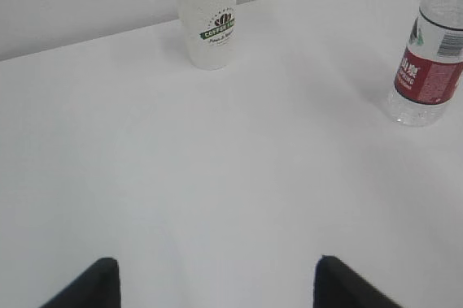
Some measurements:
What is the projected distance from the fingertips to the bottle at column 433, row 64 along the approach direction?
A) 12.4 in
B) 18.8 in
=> A)
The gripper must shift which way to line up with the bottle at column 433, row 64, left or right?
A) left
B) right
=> B)
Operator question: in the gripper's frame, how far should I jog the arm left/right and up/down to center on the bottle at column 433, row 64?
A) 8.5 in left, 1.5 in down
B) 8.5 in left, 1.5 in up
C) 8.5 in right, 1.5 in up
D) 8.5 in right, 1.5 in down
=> C)
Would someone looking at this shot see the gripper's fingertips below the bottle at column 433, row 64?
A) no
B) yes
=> B)
